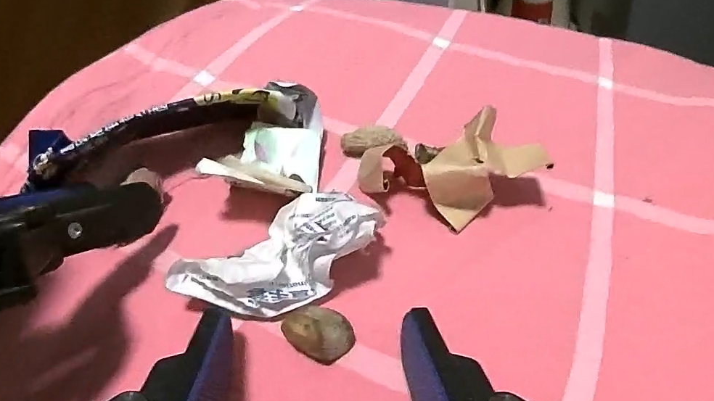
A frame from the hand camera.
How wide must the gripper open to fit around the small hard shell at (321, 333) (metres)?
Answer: 0.019 m
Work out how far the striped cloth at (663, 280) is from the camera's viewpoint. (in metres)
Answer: 0.120 m
